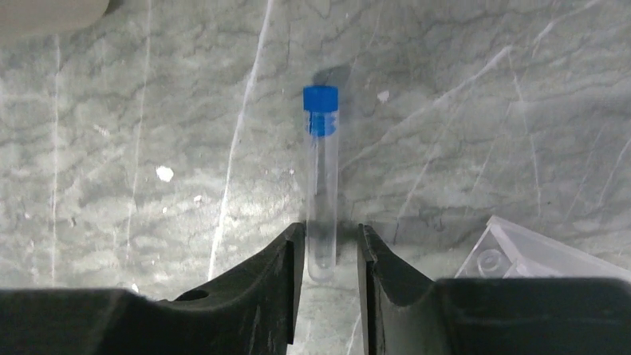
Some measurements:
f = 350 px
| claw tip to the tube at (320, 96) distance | 58 millimetres |
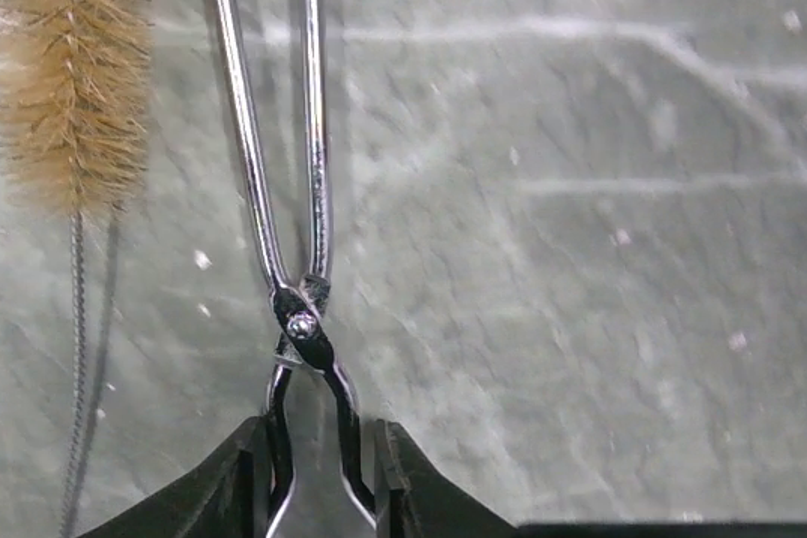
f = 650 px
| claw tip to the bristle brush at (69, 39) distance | 95 millimetres |
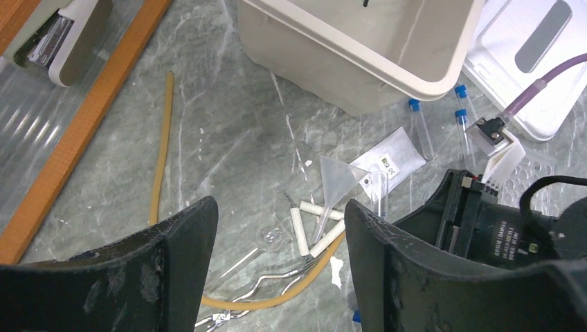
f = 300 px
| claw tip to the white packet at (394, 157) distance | 276 millimetres |
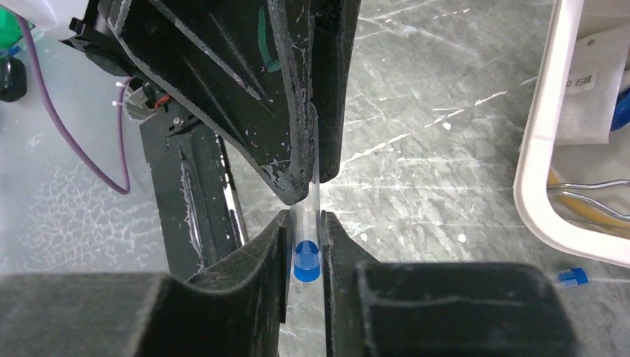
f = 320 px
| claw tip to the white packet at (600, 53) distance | 275 millimetres |
